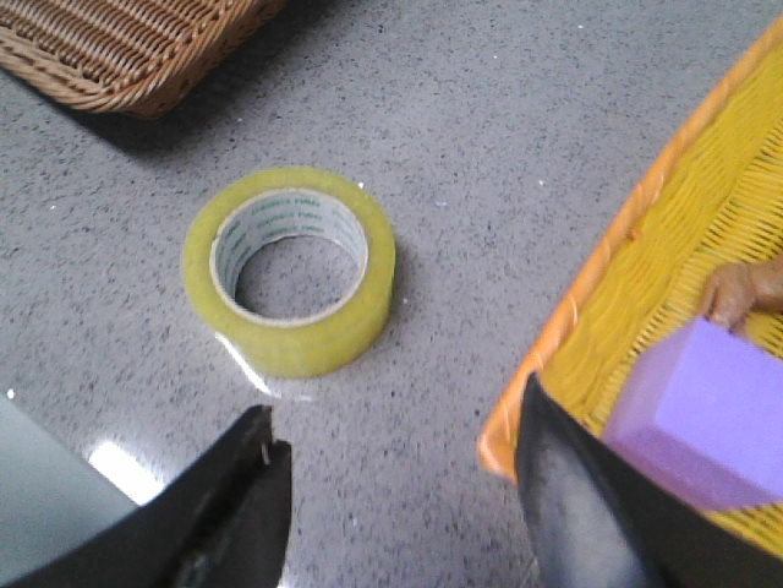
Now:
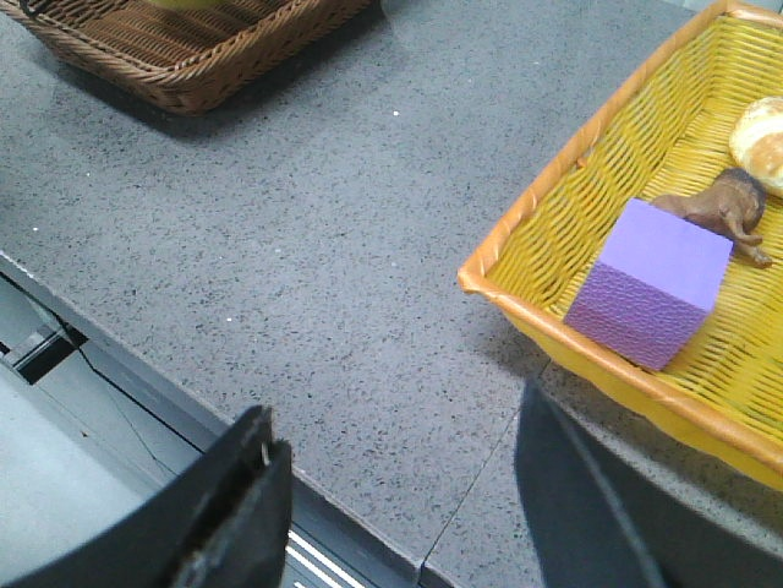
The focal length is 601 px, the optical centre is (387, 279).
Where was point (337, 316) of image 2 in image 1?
[330, 420]
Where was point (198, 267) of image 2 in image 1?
[165, 350]
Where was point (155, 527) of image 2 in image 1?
on the gripper
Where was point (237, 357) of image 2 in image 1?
hidden
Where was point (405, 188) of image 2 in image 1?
[412, 227]
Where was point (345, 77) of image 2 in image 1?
[338, 53]
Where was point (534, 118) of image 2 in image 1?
[572, 117]
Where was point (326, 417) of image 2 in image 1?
[318, 563]
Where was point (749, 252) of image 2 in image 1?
out of view
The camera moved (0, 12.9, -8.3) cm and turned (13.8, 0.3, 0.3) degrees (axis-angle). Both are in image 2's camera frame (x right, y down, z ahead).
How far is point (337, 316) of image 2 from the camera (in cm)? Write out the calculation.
Same point in image 1: (330, 420)
Lens distortion: small
Corrected for the turn = (330, 420) rotated by (-13.8, -0.3, -0.3) degrees = (323, 586)
Shift in y = 586 - 316 = 270 px
Pixels from centre = 586 - 279 = 307 px
Depth = (focal length × move down - pixels from centre × move ahead) / shift = (601 × 12.9 - 307 × (-8.3)) / 270 = (7752.9 - (-2548.1)) / 270 = 10301 / 270 = 38.2 cm
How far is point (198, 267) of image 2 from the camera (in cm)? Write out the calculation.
Same point in image 1: (165, 350)
Lens distortion: small
Corrected for the turn = (165, 350) rotated by (-13.8, -0.3, -0.3) degrees = (149, 506)
Shift in y = 506 - 267 = 239 px
Pixels from centre = 506 - 279 = 227 px
Depth = (focal length × move down - pixels from centre × move ahead) / shift = (601 × 12.9 - 227 × (-8.3)) / 239 = (7752.9 - (-1884.1)) / 239 = 9637 / 239 = 40.3 cm
